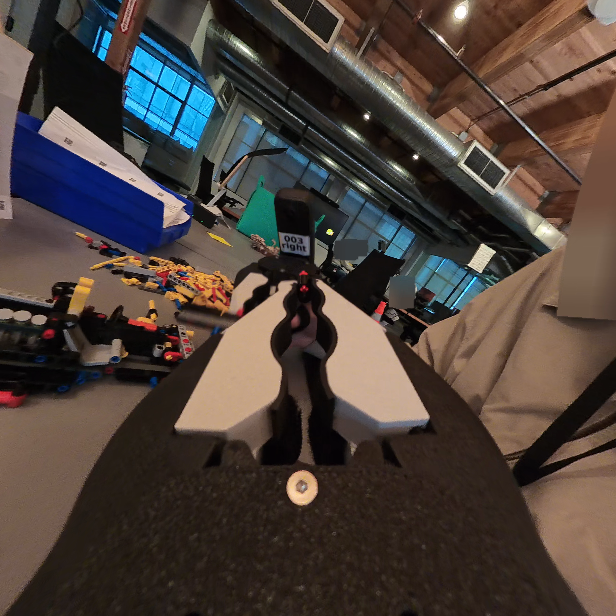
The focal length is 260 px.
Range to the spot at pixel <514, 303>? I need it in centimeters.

33.6 cm

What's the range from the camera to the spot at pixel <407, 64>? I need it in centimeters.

334.7 cm

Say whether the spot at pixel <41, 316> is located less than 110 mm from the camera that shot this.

no

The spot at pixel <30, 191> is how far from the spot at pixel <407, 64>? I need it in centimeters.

452.9 cm

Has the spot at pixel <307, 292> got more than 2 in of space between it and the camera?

yes

